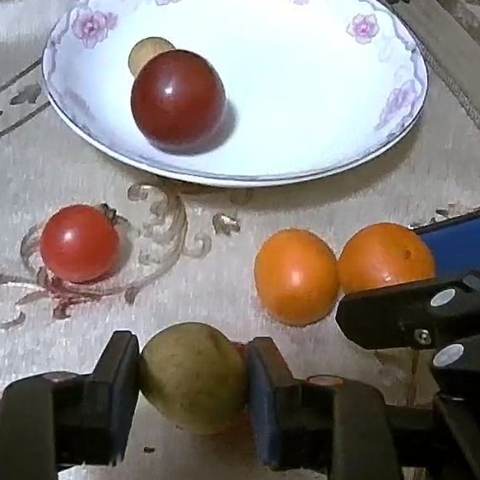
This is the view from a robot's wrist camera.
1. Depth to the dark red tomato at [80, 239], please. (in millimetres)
Approximately 217 millimetres.
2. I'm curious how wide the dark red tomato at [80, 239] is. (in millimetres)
My estimate is 29 millimetres.
